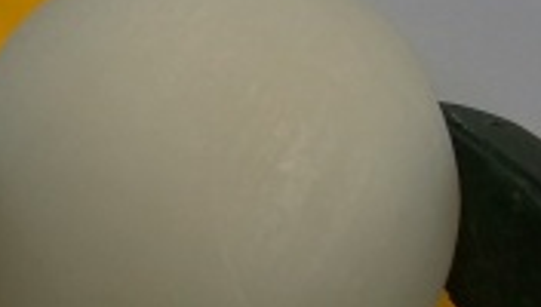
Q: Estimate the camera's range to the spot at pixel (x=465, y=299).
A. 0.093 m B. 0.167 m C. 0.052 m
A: A
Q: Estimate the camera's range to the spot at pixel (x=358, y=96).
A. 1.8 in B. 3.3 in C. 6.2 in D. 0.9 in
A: B
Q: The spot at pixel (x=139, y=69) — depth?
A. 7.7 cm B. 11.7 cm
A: A
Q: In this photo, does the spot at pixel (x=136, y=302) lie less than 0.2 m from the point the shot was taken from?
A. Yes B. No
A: A
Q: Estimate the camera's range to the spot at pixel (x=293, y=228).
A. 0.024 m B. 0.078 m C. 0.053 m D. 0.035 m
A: B
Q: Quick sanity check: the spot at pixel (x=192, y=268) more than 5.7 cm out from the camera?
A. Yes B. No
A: A
